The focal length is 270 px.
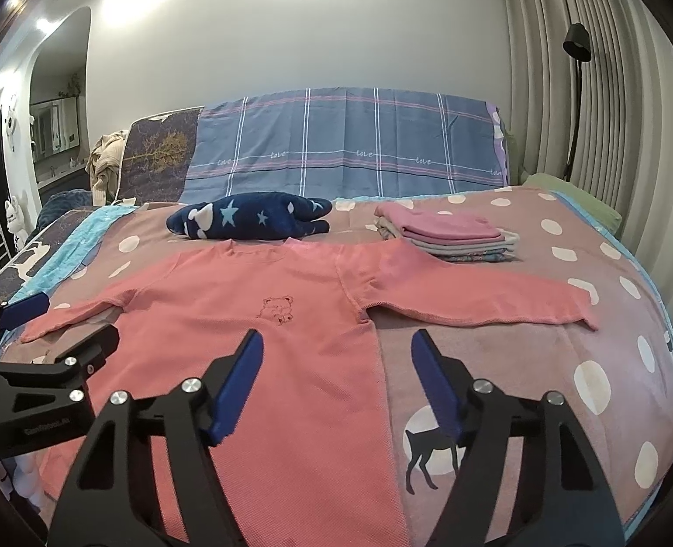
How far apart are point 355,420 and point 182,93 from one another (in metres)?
1.612

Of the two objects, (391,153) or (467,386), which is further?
(391,153)

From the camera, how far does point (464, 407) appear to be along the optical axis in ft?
0.218

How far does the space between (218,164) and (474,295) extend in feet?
3.685

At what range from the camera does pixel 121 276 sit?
42.7 cm

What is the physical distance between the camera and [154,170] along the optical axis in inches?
40.29

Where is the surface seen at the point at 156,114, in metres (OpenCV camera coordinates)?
(-1.022, -0.883, 1.056)

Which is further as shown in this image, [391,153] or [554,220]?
[391,153]

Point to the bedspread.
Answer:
(598, 379)

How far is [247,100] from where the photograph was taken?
40.70 inches

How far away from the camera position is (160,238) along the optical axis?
63.5 cm

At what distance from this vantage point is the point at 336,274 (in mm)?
405

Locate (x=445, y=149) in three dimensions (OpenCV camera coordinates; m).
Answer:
(0.483, -0.541, 1.020)

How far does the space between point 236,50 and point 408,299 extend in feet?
4.780

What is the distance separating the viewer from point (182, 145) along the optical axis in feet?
3.399

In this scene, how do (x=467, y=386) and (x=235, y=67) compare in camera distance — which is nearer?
(x=467, y=386)

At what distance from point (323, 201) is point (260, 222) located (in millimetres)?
188

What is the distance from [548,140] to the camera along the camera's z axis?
91.2 cm
